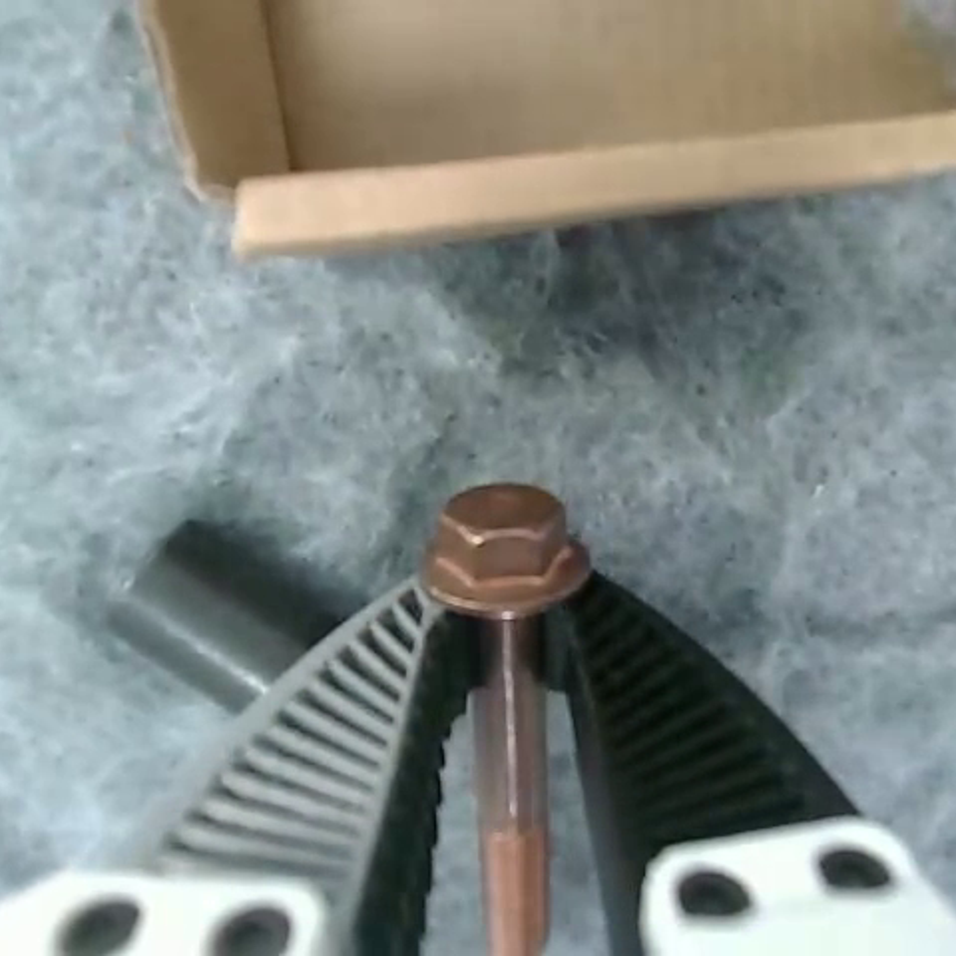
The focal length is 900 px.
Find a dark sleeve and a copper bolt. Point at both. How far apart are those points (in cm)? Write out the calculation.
Dark sleeve: at (198, 610), depth ≈ 11.7 cm
Copper bolt: at (512, 698), depth ≈ 11.3 cm
Gap across the image ≈ 4.2 cm
Depth gap = 11.7 − 11.3 = 0.4 cm
Total distance = √(gap across the image² + depth gap²) = √(4.2² + 0.4²) = 4.2 cm
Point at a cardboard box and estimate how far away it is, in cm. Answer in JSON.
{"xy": [600, 178], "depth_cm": 7.8}
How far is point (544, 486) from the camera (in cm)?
12.5
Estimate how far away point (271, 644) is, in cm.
11.8
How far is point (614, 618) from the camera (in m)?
0.112
